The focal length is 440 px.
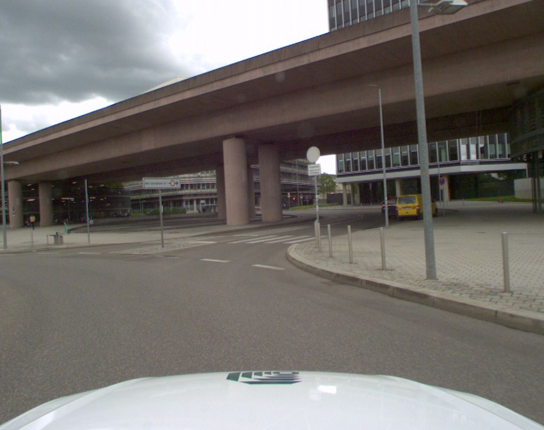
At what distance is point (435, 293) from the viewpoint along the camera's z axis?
273 inches

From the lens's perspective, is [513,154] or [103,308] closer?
[103,308]

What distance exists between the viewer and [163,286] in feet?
31.5

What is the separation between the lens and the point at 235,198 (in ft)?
124

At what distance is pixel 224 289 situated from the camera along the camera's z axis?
8849 millimetres

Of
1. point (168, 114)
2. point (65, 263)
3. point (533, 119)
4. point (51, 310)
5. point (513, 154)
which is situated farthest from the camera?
point (168, 114)

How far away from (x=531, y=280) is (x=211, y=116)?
112ft

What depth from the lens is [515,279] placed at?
7879 mm

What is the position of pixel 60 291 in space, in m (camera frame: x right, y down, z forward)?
(-4.58, 1.61, 9.38)

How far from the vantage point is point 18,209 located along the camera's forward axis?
6930 cm

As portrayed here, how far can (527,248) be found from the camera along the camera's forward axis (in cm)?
1243

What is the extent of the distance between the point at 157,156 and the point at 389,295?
44.9m

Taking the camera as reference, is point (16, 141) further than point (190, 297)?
Yes

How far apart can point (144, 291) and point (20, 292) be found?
2.87m

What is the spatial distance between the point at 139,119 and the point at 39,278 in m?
32.0

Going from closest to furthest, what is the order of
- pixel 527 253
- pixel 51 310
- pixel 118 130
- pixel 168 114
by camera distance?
pixel 51 310
pixel 527 253
pixel 168 114
pixel 118 130

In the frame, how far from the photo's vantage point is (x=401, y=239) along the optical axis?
17.8 m

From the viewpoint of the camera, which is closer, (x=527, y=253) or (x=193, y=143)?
(x=527, y=253)

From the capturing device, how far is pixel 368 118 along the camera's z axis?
110ft

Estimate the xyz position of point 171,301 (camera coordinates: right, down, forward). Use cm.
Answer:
(-181, 151, 781)

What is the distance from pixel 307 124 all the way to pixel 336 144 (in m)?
14.3

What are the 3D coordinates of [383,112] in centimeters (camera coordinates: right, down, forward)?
(788, -725, 3178)

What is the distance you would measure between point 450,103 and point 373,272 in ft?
80.1
